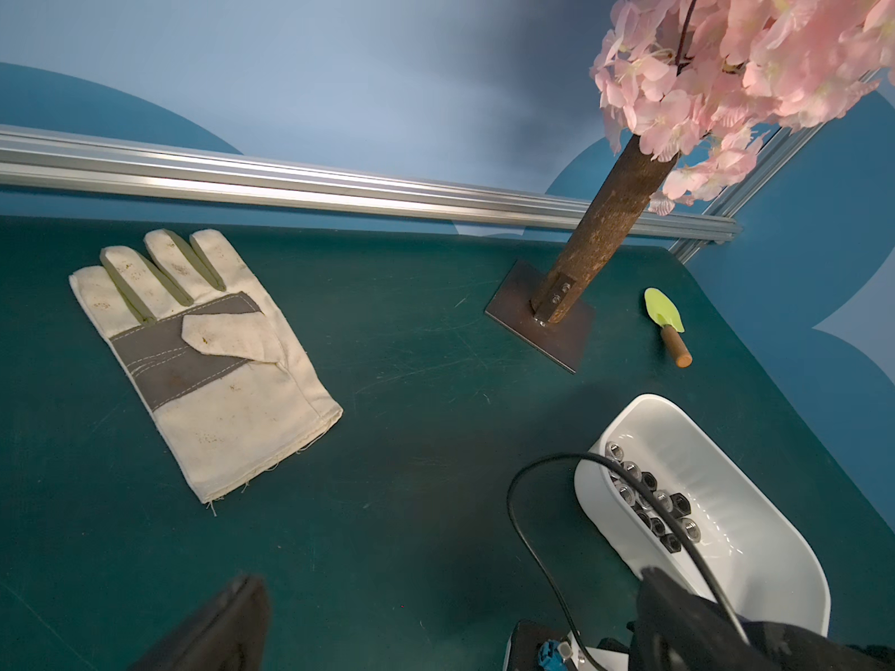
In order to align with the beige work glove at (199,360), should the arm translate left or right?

Going by the photo, left.

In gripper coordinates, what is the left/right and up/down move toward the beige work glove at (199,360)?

Move 217 mm left and 60 mm down.

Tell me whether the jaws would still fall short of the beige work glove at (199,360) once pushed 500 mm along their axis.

No

